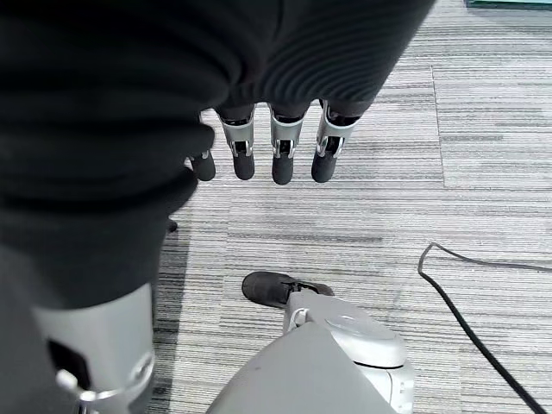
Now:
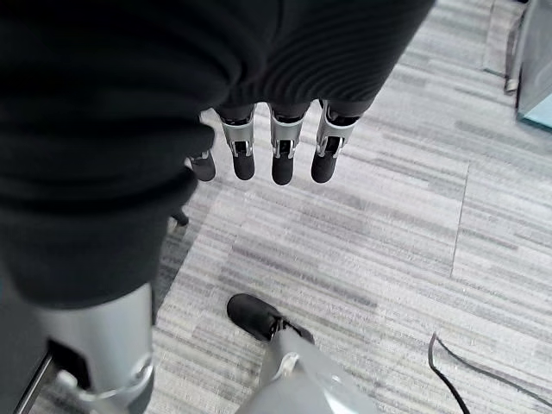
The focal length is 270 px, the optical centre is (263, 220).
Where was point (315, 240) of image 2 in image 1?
[304, 199]
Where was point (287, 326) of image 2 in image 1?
[302, 287]
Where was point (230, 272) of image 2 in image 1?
[234, 257]
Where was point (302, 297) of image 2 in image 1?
[309, 256]
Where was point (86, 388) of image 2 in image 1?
on the gripper
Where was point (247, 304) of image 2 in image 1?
[259, 280]
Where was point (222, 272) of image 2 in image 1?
[227, 260]
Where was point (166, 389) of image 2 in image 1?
[213, 380]
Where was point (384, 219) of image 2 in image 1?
[364, 155]
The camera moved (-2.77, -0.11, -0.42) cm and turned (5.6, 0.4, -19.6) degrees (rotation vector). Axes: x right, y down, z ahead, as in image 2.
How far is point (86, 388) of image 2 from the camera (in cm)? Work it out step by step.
In image 1: it moves with the camera, so can't triangulate
Depth by eye ≈ 8.0 cm
